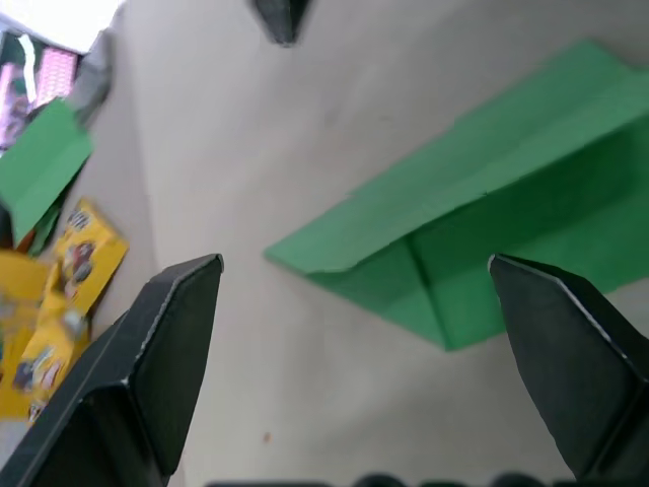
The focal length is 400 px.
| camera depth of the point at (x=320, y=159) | 18cm |
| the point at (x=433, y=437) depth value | 11cm |
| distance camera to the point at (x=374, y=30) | 18cm |
